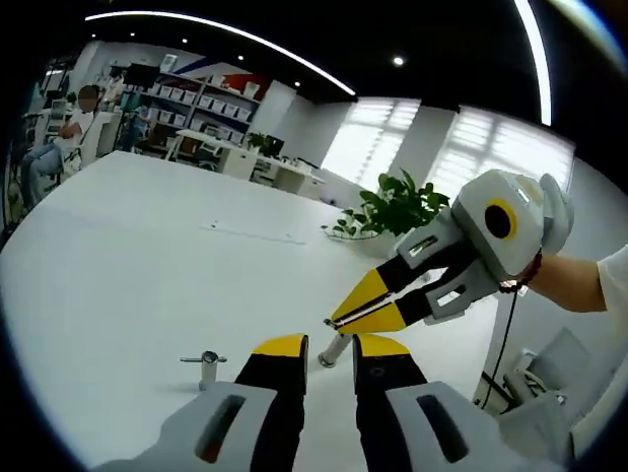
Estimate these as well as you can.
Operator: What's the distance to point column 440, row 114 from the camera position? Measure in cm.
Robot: 231.3 centimeters.
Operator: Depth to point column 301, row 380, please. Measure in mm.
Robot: 69 millimeters.
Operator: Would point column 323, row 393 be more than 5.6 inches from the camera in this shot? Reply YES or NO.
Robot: YES.
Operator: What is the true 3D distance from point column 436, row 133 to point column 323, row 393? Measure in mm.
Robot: 3170 millimeters.
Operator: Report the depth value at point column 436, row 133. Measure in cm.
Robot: 236.6 centimeters.
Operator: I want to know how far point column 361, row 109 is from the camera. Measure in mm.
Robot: 3780 millimeters.
